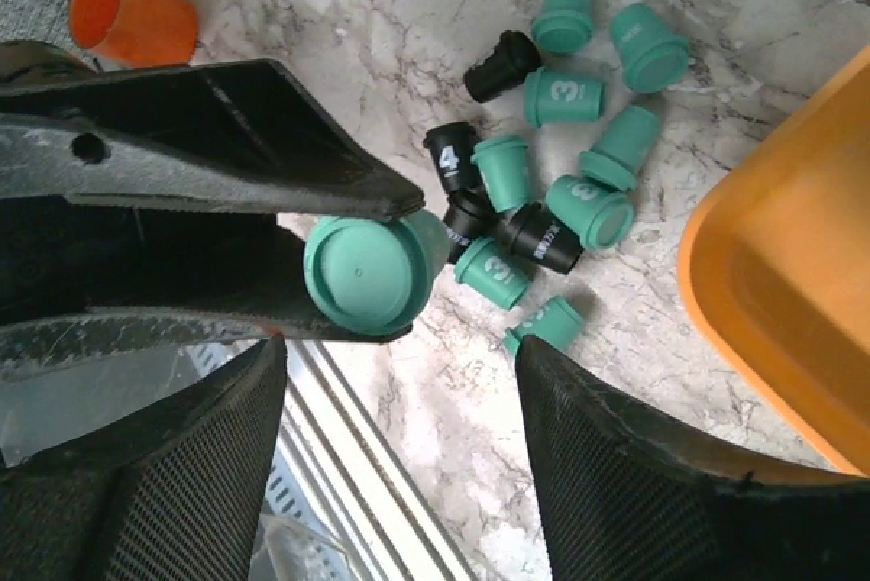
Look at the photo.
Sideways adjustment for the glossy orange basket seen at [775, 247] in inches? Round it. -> Right by 8 in.
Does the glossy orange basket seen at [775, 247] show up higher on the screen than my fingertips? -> Yes.
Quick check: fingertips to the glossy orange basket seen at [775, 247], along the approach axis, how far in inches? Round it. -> Approx. 5 in.
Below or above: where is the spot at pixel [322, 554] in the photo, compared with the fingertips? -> Below.
